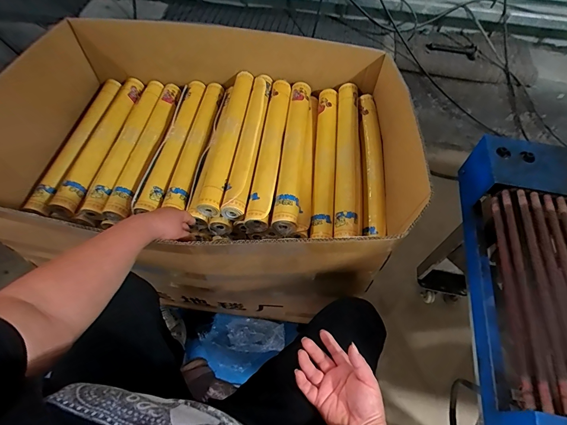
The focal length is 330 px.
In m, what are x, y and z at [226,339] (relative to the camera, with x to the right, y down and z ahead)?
(-0.180, 0.401, 1.029)

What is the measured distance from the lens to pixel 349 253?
0.615 m

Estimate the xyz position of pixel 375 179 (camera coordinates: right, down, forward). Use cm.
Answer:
(25.5, -9.2, 90.5)

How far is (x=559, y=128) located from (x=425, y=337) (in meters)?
1.066

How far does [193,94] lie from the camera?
3.416 feet

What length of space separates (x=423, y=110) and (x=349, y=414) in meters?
1.402

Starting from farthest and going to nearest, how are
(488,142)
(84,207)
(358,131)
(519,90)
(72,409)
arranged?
(519,90) > (358,131) > (84,207) > (488,142) > (72,409)

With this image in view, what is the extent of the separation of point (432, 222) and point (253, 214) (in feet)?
3.533

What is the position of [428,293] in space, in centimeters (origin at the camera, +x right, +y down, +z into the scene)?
(54.0, 30.0, 121.5)

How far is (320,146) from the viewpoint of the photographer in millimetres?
917

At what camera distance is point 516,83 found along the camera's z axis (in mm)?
1305

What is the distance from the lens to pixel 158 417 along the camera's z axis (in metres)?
0.273

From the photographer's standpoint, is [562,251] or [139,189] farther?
[139,189]

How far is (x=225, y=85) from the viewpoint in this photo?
104.8cm

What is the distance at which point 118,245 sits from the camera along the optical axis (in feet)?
1.560

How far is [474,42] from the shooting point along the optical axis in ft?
4.545

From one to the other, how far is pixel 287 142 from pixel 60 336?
0.654m

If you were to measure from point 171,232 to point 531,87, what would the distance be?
149.5 cm

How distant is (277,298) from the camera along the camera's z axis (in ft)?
2.841

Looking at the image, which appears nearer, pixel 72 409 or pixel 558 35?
pixel 72 409

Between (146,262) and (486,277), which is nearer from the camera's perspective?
(486,277)

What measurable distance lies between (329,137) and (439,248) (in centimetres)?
51.5

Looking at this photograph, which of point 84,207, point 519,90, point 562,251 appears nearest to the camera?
point 562,251
